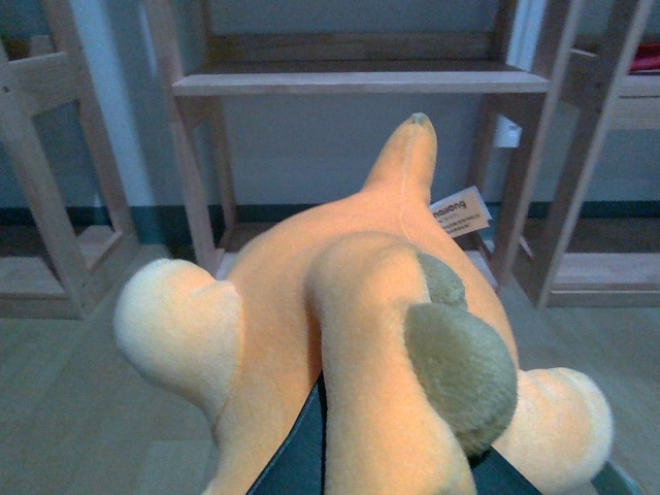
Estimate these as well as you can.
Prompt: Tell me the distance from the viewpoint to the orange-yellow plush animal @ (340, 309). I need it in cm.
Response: Around 8.0 cm.

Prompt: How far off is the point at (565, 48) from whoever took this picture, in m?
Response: It's roughly 0.674 m from the lens.

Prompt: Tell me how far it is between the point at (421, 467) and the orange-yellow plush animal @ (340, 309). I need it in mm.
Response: The distance is about 32 mm.

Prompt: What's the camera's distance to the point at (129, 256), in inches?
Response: Estimated at 42.9 in.

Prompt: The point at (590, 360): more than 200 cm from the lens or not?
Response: no

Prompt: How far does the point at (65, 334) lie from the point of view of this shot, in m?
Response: It's roughly 0.853 m from the lens.

